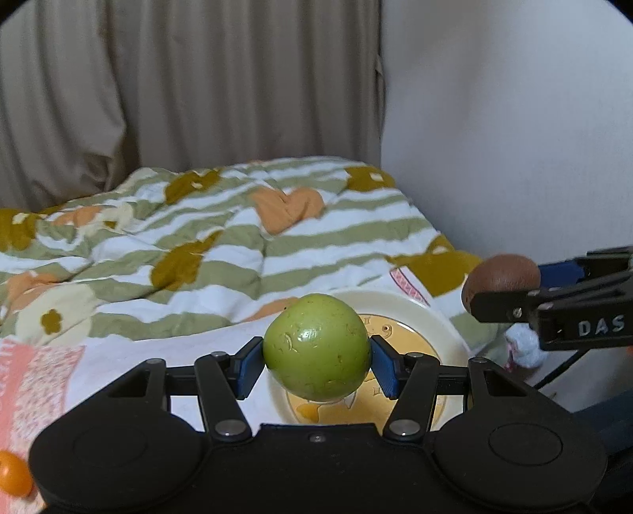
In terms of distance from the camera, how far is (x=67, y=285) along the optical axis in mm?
556

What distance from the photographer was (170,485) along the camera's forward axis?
1.55 inches

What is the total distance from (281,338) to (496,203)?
0.826 meters

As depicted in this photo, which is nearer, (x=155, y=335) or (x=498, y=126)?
(x=155, y=335)

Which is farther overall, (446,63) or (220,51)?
(220,51)

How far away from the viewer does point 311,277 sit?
65.9cm

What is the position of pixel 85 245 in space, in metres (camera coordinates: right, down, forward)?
(-0.699, -0.092, 0.686)

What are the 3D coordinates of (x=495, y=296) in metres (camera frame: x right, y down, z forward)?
(0.105, 0.012, 0.151)

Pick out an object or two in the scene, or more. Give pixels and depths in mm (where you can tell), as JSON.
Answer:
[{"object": "green apple", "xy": [317, 348], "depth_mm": 123}, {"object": "cream plate", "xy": [415, 310], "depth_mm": 316}, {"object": "orange fruit", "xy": [14, 479]}, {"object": "kiwi", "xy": [503, 277], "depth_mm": 158}]

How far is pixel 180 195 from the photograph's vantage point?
938mm

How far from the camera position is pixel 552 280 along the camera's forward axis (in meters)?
0.166

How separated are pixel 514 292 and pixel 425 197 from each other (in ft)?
3.301

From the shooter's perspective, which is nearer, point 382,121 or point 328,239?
point 328,239

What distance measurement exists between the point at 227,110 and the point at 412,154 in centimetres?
79.2

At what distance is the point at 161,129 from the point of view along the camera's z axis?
1.013m

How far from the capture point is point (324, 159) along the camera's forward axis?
1.167 m

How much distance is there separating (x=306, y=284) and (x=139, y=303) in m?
0.391

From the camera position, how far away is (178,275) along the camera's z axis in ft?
2.078
